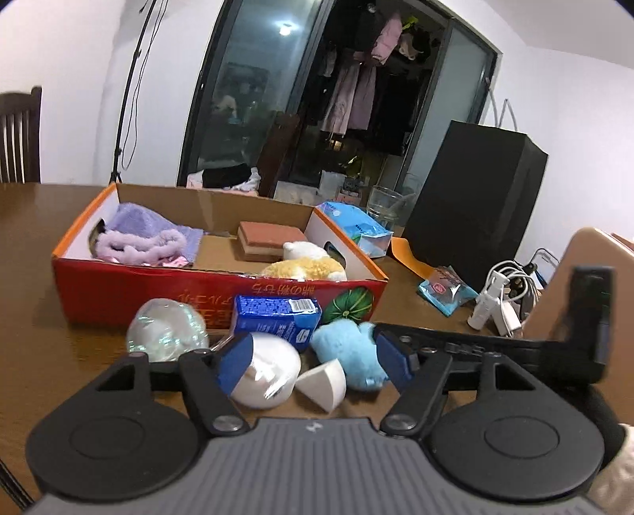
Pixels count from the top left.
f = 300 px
What's the range from the camera to the white foil-wrapped roll located at <269, 369>? (in inches)
8.1 inches.
What's the range from the camera to the blue carton located at <277, 317>? (in inches)
9.3 inches.
What's the range from the camera to the red box located at <222, 293>? (in inches)
9.3 inches.
What's the range from the camera to the purple towel located at <146, 226>? (in inches)
12.8 inches.
What's the range from the camera to the brown sponge located at <269, 234>? (in inches)
16.4 inches.
What's the range from the camera to point <154, 367>? (in inches)
3.4 inches.
What's the camera depth reading for the yellow-white plush located at <305, 266>? (in inches)
12.4 inches.
